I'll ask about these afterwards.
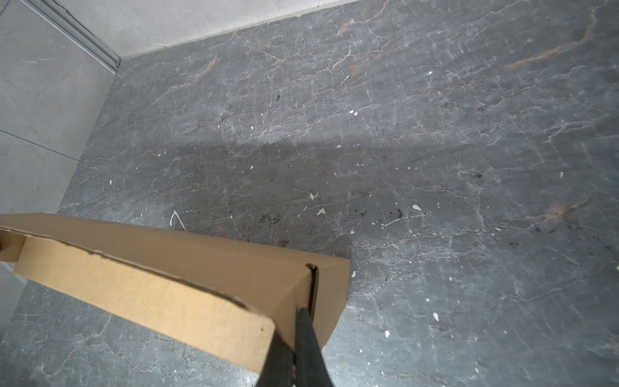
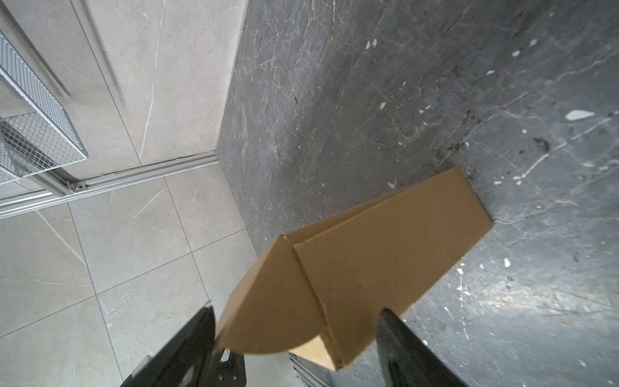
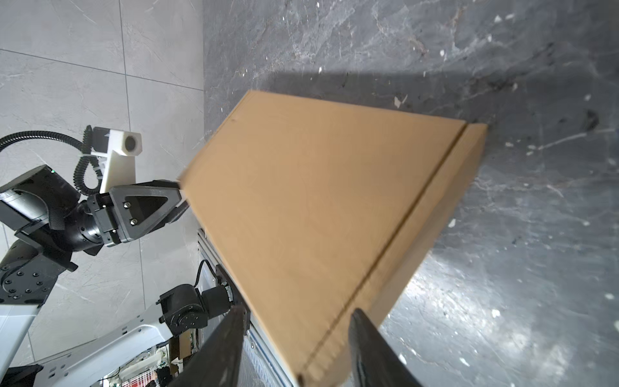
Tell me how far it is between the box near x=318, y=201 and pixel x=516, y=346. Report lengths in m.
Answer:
Roughly 0.163 meters in a straight line.
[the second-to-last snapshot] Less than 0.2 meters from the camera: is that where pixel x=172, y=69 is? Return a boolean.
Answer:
False
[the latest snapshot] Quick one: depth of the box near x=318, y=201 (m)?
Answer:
0.173 meters, roughly.
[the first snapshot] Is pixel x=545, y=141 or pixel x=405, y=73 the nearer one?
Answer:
pixel x=545, y=141
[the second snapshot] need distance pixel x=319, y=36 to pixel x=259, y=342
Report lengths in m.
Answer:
Approximately 0.282 meters.
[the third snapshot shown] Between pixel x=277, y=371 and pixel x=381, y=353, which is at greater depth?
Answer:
Probably pixel x=277, y=371.
